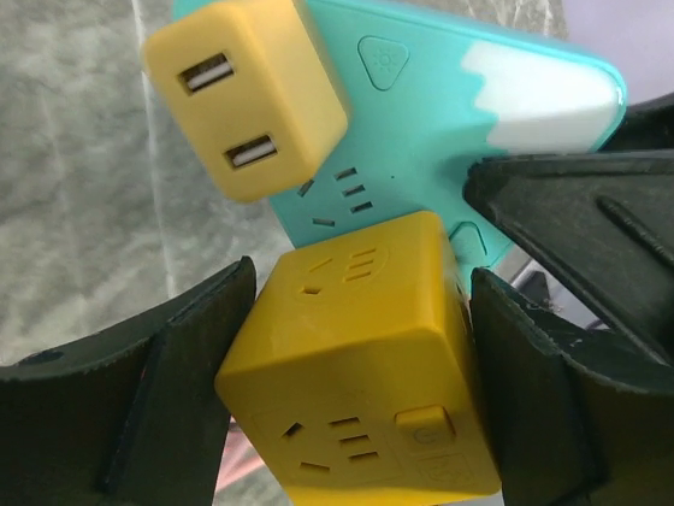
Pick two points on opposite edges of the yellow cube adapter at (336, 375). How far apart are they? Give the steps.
Actual size ≈ 6.0 cm
Endpoints: (221, 397), (471, 350)
Size in pixels = √((471 − 221)² + (397 − 350)²) = 254 px
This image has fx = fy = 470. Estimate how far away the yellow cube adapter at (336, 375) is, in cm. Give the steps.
Distance from the camera = focal length × actual size ÷ size in pixels = 470 × 6.0 ÷ 254 = 11.1 cm
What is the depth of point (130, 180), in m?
0.228
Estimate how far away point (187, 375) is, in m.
0.099
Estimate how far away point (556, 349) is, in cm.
8.3
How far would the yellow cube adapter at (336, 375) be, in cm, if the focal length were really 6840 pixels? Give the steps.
Distance from the camera = focal length × actual size ÷ size in pixels = 6840 × 6.0 ÷ 254 = 161.6 cm
